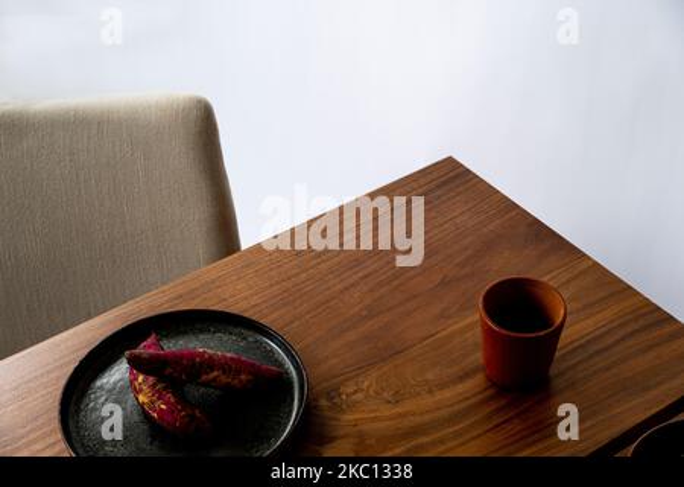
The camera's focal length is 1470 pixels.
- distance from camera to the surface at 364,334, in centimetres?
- 144.0 centimetres
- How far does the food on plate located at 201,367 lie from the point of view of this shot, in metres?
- 1.342 metres
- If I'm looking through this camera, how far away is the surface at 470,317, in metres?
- 1.448 metres
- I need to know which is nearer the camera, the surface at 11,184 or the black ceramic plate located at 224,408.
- the black ceramic plate located at 224,408
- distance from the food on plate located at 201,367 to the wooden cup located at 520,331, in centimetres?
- 30.1 centimetres
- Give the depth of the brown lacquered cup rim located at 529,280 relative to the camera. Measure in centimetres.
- 137.7 centimetres
